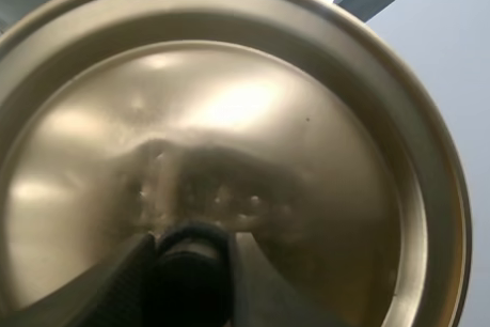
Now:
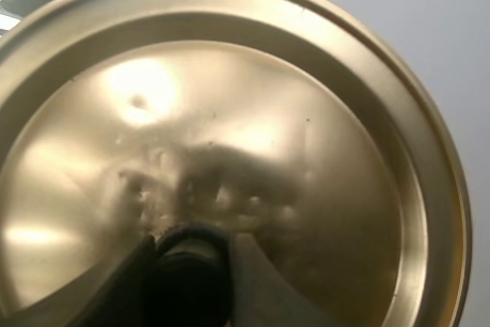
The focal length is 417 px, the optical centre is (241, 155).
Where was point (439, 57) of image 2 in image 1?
[477, 227]
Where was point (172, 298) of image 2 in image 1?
moved
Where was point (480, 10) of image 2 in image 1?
out of view
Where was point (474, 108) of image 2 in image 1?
out of view
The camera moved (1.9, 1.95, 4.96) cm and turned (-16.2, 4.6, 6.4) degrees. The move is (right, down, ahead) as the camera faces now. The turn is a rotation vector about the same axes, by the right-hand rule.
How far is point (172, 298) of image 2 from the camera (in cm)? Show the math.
In image 1: it moved, so can't triangulate
Estimated depth ≈ 11.2 cm
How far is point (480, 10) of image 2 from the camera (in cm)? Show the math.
In image 1: out of view, so can't triangulate
Estimated depth ≈ 40.3 cm
